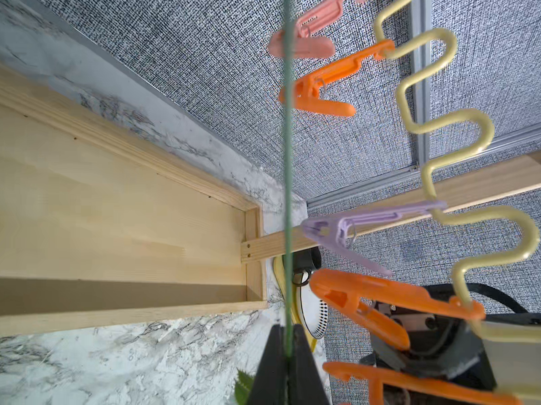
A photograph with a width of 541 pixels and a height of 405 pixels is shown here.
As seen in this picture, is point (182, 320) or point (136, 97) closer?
point (182, 320)

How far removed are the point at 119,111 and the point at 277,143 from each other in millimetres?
398

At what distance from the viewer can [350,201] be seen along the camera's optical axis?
93.5 centimetres

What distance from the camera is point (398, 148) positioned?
0.73 metres

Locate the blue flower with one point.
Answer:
(286, 175)

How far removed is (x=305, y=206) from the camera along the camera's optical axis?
0.97 m

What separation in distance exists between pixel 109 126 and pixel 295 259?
0.50 meters

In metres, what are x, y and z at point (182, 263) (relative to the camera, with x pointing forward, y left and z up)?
(0.399, 0.151, -0.099)

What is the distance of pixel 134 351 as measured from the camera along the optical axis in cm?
30.6

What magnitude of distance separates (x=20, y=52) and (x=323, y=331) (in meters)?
0.85

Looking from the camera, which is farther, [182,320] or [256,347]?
[256,347]

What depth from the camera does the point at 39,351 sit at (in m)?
0.24

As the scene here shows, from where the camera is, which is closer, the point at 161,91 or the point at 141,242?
the point at 141,242

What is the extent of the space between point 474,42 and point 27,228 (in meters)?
0.77

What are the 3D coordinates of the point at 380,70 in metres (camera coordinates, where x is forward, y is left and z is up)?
(0.490, -0.244, 0.273)

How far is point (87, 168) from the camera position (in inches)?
12.50

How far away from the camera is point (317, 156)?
74.4cm

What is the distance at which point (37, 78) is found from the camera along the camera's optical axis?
0.30 m
